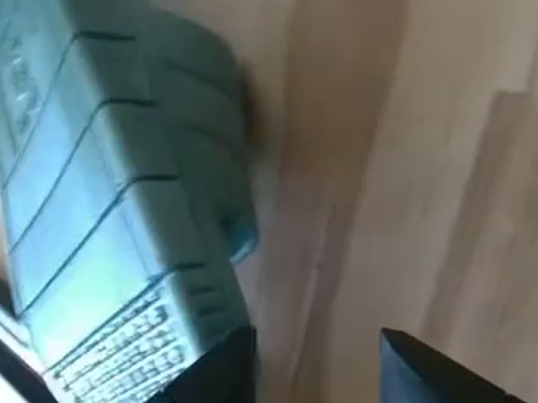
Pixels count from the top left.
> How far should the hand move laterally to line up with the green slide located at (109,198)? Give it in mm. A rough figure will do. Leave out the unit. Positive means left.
+56
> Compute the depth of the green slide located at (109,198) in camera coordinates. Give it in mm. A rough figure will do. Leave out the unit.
138
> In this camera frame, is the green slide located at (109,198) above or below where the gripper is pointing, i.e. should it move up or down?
up
